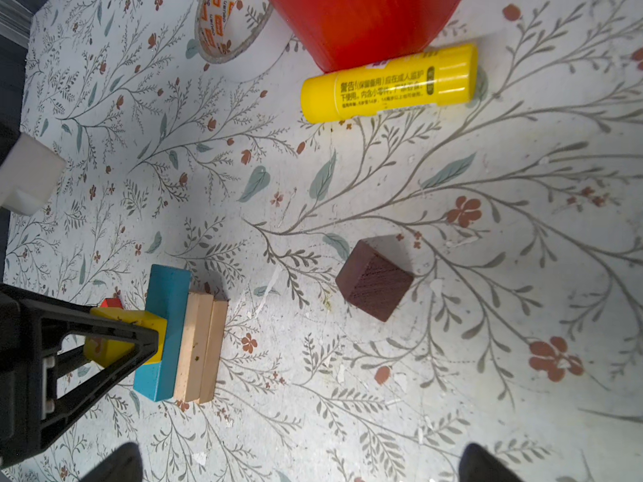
Query: Which side of the yellow cube located at (103, 351), right or left from the camera's view, can a gripper come in from sideways with no risk of bumping the yellow printed tube?
Result: left
Query: Suppose a grasp at the current spot misses the yellow printed tube. Seen from the camera, which side of the empty grasp is the yellow printed tube on, right or left?
Result: right
Query: Sweeping a ruler's edge top-to-bottom across the picture, which object does it meet first, the yellow cube located at (103, 351) or the yellow printed tube?
Result: the yellow printed tube
Query: If this photo were turned upside down, which would then appear higher in it: the yellow printed tube or the yellow cube located at (103, 351)?
Result: the yellow cube
